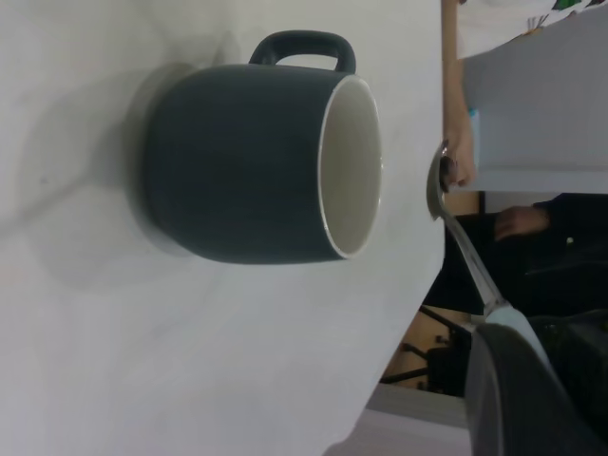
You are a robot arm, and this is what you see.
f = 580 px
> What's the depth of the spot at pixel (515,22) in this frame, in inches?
45
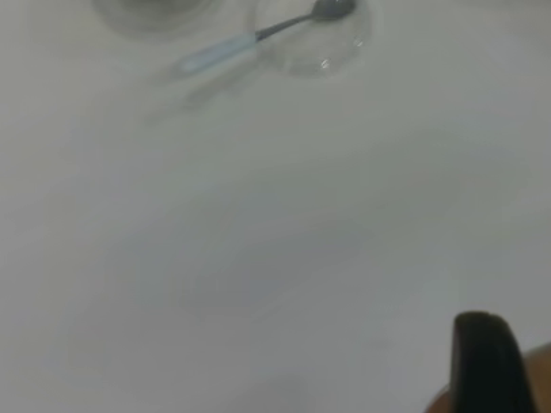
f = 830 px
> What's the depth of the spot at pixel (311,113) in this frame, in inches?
23
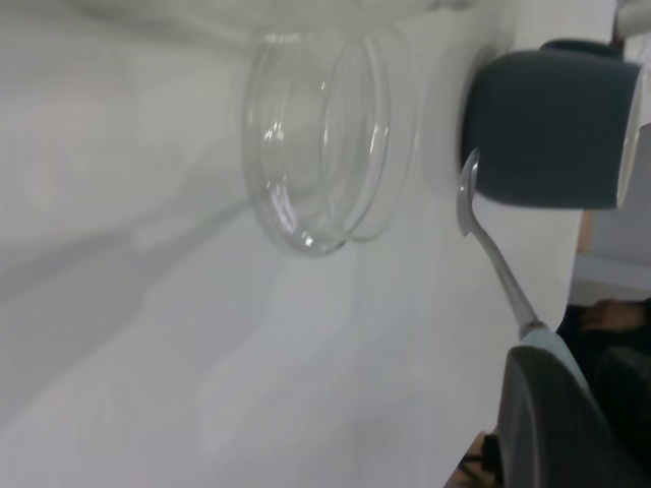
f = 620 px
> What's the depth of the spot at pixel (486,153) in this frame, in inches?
14
